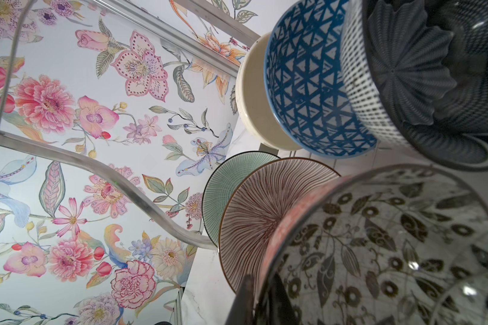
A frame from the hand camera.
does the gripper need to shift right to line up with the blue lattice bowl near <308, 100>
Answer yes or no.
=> Yes
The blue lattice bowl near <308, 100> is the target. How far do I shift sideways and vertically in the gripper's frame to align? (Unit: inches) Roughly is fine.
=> right: 2 / up: 2
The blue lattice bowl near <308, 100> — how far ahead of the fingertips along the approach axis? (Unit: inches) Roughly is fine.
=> 6
